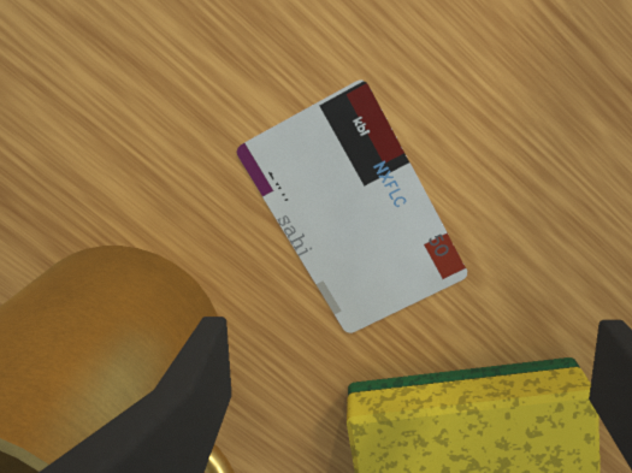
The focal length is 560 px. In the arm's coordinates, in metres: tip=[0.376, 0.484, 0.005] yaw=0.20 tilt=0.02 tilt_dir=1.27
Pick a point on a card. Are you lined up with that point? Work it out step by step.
Card: at (353, 207)
Spot straight below the gripper: (391, 235)
Error right in the image: about -0.014 m
Error up in the image: about 0.011 m
Image right, in the arm's axes = (cos(yaw), sin(yaw)) = (cos(0.20), sin(0.20)) = (0.980, 0.199)
Image up, in the arm's axes = (-sin(yaw), cos(yaw)) = (-0.199, 0.980)
Move = error right * image right + error up * image up = -0.014 * (0.980, 0.199) + 0.011 * (-0.199, 0.980) = (-0.016, 0.008) m
Goal = tip + move = (0.376, 0.484) + (-0.016, 0.008) = (0.360, 0.492) m
Distance to move = sqrt((-0.016)^2 + 0.008^2) = 0.018 m
Lined up (within 0.02 m)? 0.018 < 0.02, so yes
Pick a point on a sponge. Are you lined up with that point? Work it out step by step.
Sponge: at (477, 421)
Spot straight below the gripper: (391, 235)
Error right in the image: about 0.031 m
Error up in the image: about -0.063 m
Image right, in the arm's axes = (cos(yaw), sin(yaw)) = (cos(0.20), sin(0.20)) = (0.980, 0.199)
Image up, in the arm's axes = (-sin(yaw), cos(yaw)) = (-0.199, 0.980)
Move = error right * image right + error up * image up = 0.031 * (0.980, 0.199) + (-0.063) * (-0.199, 0.980) = (0.043, -0.056) m
Goal = tip + move = (0.376, 0.484) + (0.043, -0.056) = (0.419, 0.428) m
Distance to move = sqrt(0.043^2 + (-0.056)^2) = 0.071 m
Lined up (within 0.02 m)? 0.071 >= 0.02, so no
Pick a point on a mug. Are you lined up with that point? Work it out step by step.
Mug: at (37, 371)
Spot straight below the gripper: (391, 235)
Error right in the image: about -0.092 m
Error up in the image: about -0.007 m
Image right, in the arm's axes = (cos(yaw), sin(yaw)) = (cos(0.20), sin(0.20)) = (0.980, 0.199)
Image up, in the arm's axes = (-sin(yaw), cos(yaw)) = (-0.199, 0.980)
Move = error right * image right + error up * image up = -0.092 * (0.980, 0.199) + (-0.007) * (-0.199, 0.980) = (-0.089, -0.025) m
Goal = tip + move = (0.376, 0.484) + (-0.089, -0.025) = (0.287, 0.459) m
Distance to move = sqrt((-0.089)^2 + (-0.025)^2) = 0.092 m
Lined up (within 0.02 m)? 0.092 >= 0.02, so no
